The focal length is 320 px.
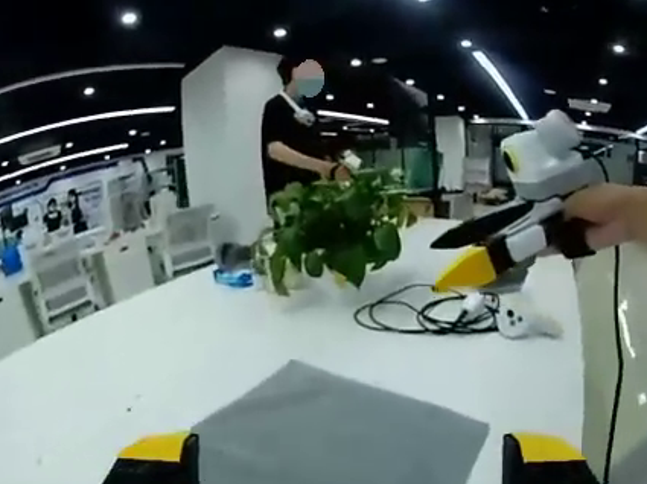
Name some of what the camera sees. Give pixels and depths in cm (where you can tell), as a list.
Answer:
- potted plant [334,226]: 68.2 cm
- small white controller [527,324]: 49.1 cm
- white tabletop [70,393]

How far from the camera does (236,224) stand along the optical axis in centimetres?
330.2

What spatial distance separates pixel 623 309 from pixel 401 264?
255.1 centimetres

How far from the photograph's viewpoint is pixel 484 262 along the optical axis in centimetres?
22.5

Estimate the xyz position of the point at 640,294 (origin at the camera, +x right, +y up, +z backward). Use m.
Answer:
(3.120, -0.372, -2.008)

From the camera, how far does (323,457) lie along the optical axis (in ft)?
1.023

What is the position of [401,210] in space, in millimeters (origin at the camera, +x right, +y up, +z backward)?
(179, 75, -740)

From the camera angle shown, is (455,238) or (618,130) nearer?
(455,238)

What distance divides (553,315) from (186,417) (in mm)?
736

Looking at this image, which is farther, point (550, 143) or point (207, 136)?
point (207, 136)

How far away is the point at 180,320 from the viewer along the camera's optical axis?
73.1 cm

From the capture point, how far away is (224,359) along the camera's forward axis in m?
0.545

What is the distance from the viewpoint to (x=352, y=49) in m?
3.822

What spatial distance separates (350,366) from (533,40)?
15.235ft

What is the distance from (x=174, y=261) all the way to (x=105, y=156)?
14.881 ft

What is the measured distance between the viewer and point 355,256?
2.161 feet

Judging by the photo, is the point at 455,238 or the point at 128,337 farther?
the point at 128,337

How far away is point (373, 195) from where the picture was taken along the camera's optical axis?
2.308 feet
